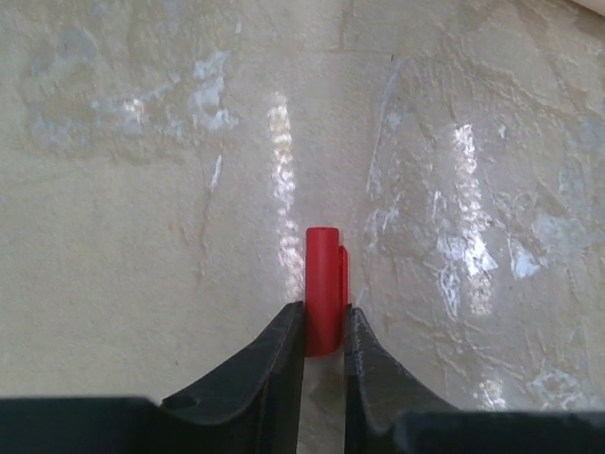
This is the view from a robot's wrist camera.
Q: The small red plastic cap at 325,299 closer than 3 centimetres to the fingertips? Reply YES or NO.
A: YES.
